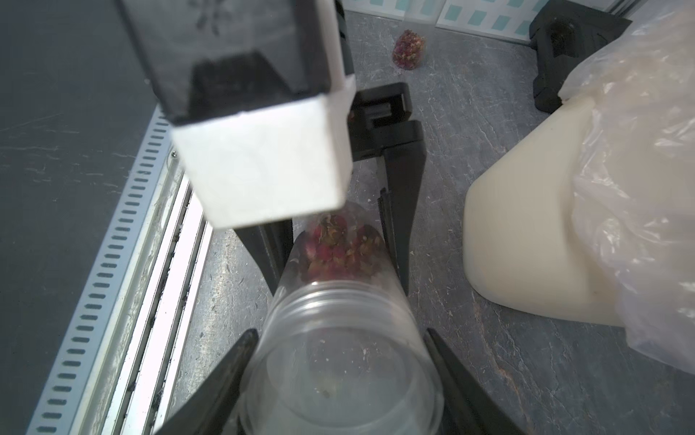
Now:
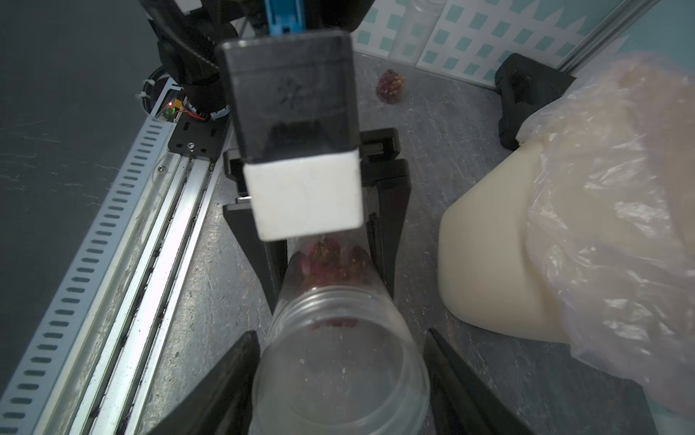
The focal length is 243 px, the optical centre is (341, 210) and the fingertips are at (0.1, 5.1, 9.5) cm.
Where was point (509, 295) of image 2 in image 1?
[548, 275]
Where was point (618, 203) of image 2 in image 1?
out of view
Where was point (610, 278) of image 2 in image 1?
[687, 255]
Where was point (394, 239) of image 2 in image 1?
[407, 218]
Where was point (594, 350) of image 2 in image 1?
[660, 340]
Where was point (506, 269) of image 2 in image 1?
[545, 246]
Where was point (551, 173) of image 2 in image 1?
[607, 131]
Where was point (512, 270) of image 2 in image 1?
[552, 248]
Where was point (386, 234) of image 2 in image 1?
[397, 212]
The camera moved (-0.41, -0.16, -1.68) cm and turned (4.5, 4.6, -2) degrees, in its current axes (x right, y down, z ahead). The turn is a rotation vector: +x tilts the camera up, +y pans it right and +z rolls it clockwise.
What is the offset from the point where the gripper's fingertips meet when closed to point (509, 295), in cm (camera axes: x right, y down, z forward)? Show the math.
In image 1: (548, 275)
Lens distortion: small
Without the rotation = (548, 275) rotated by (-4.5, -4.6, 2) degrees = (518, 298)
Shift in x = 518 - 509 = 9 px, too small to triangulate
Depth by eye: about 24.4 cm
Right of the camera: about 16.9 cm
Down from the camera: about 7.9 cm
From the fingertips = (right, down, depth) - fingertips = (16.9, 7.9, 24.4) - (0.1, 5.1, 9.5) = (16.8, 2.8, 14.9) cm
Between the fingers? no
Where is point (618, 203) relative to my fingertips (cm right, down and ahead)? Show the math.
In image 1: out of view, so can't triangulate
Depth by eye: about 15.0 cm
Right of the camera = (x - centre x) * depth / focal length = (618 - 341) * 15.0 / 243 = 17.1 cm
Down from the camera = (y - centre y) * depth / focal length = (203 - 210) * 15.0 / 243 = -0.4 cm
From the fingertips = (right, down, depth) - fingertips = (17.1, -0.4, 15.0) - (0.1, 5.1, 9.5) = (17.0, -5.5, 5.5) cm
Between the fingers? no
